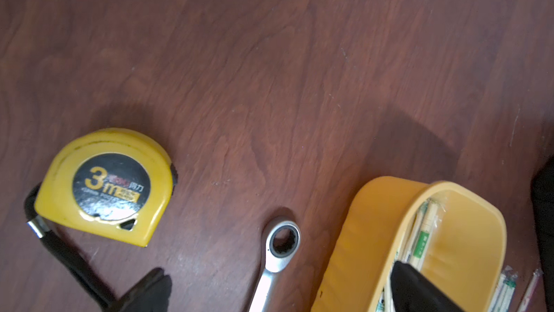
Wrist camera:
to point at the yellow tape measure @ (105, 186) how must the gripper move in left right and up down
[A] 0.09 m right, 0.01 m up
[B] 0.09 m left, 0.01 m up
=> [B] 0.09 m left, 0.01 m up
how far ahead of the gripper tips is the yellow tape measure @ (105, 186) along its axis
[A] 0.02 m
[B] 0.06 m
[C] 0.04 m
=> [C] 0.04 m
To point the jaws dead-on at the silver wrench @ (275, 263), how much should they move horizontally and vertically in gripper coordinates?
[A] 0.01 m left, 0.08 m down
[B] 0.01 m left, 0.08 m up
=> [A] 0.01 m left, 0.08 m down
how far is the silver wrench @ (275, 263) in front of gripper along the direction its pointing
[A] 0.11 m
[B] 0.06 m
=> [B] 0.06 m
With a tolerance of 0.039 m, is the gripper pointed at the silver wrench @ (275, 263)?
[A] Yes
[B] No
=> [B] No
